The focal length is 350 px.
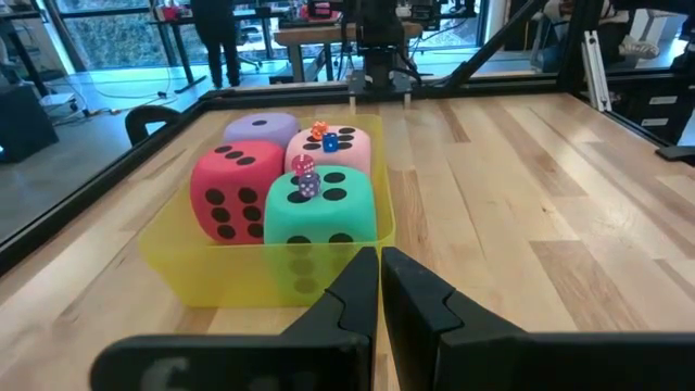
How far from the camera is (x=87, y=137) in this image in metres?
3.151

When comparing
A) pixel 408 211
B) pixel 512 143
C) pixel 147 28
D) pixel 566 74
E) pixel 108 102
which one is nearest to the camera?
pixel 408 211

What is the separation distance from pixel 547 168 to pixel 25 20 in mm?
5507

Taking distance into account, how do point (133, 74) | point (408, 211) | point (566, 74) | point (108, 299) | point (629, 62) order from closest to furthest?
point (108, 299)
point (408, 211)
point (566, 74)
point (629, 62)
point (133, 74)

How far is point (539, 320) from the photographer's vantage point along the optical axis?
9.74 inches

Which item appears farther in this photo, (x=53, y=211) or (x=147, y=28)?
(x=147, y=28)

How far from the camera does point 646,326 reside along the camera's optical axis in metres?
0.238

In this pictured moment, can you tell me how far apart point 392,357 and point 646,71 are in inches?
31.30

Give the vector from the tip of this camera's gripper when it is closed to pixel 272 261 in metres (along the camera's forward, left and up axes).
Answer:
(0.132, 0.063, -0.024)

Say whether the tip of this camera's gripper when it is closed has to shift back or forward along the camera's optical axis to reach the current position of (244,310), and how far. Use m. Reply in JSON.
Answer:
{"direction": "forward", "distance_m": 0.165}

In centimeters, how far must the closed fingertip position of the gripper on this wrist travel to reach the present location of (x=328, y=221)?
12.9

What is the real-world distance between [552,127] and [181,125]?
623mm

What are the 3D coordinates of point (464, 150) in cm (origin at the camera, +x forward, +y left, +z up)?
(48.9, -15.9, 6.7)

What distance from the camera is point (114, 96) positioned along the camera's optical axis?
3.988m

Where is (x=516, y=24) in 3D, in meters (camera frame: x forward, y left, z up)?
(0.614, -0.293, 0.307)

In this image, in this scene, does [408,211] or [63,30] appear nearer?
[408,211]

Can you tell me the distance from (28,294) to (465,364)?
0.396 meters

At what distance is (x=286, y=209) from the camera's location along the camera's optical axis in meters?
0.241

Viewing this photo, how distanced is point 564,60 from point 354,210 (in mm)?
623

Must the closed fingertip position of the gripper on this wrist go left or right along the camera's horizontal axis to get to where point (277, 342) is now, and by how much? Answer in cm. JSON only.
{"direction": "left", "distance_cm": 1.7}

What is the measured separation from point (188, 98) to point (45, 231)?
3.826 m

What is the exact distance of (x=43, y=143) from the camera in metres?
3.008

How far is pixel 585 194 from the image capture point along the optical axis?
14.83 inches

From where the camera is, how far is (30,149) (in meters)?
2.894

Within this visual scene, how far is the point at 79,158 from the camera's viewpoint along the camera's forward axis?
274.5 cm

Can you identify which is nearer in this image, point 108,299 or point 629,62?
point 108,299

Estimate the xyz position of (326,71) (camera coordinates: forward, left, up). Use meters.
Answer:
(2.756, 0.185, 1.000)
